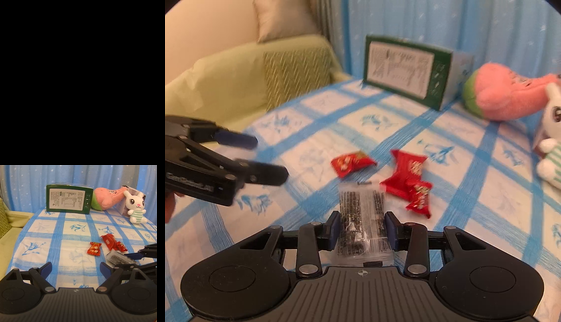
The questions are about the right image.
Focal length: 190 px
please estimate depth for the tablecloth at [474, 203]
around 7.3 in
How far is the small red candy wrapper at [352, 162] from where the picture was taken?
around 8.3 in
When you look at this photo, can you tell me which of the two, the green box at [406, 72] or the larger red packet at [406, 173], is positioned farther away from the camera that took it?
the green box
